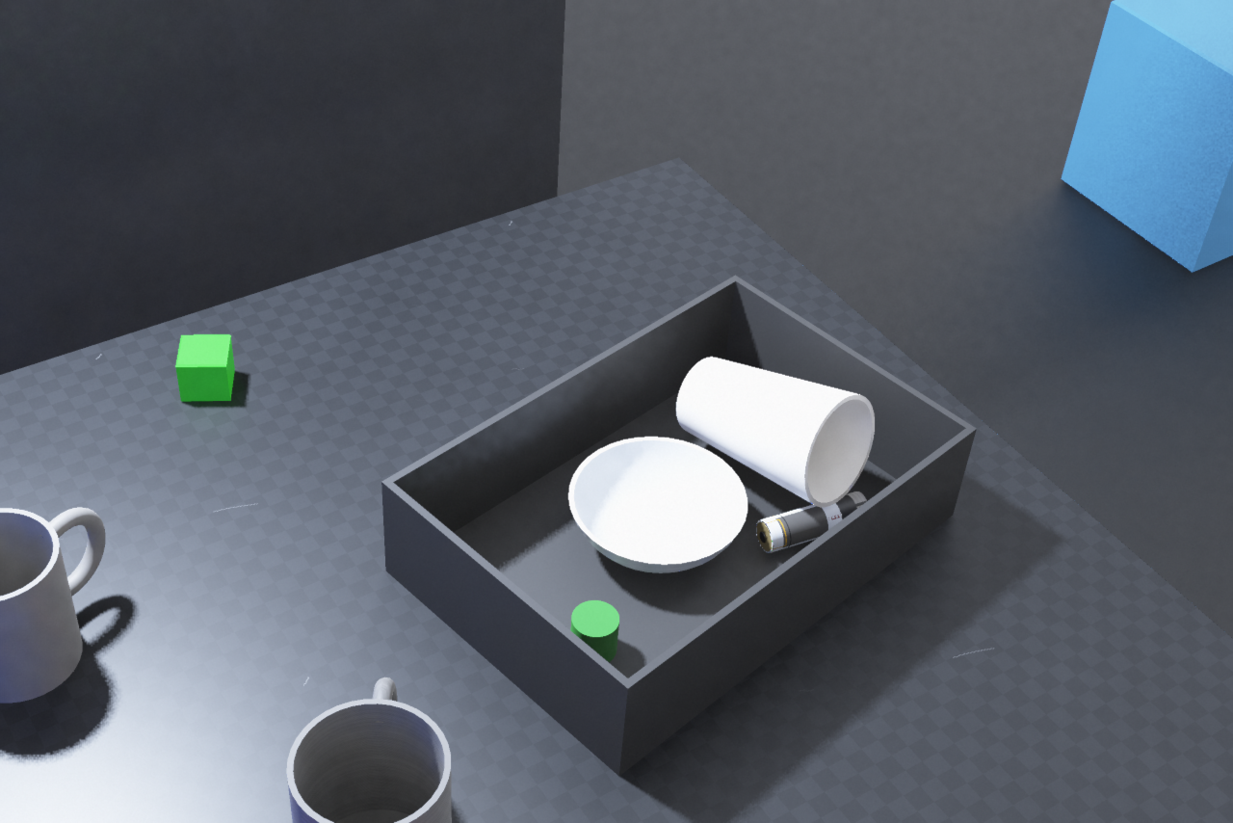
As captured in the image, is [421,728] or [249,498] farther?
[249,498]

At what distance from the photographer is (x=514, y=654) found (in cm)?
93.6

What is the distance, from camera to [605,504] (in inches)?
41.25

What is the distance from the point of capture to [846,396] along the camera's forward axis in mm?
1011

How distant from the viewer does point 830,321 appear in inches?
47.84

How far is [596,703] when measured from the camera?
0.891m

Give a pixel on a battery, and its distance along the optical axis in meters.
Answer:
(804, 523), 1.030 meters

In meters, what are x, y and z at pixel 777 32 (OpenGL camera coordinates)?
(0.305, 0.715, -3.175)

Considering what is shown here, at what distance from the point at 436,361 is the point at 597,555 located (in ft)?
0.691

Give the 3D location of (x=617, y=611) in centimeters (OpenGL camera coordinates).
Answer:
(0.1, -11.8, -99.3)

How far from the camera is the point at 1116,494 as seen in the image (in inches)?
90.08

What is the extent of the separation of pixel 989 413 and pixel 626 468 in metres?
1.437

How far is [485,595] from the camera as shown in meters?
0.929

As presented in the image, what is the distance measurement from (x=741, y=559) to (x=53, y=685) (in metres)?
0.405

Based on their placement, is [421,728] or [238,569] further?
[238,569]

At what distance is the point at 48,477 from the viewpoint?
1.052 m

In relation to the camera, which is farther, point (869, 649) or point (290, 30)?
point (290, 30)

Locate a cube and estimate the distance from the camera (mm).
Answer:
(205, 368), 1092 mm

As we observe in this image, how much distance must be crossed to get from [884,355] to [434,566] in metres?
0.395
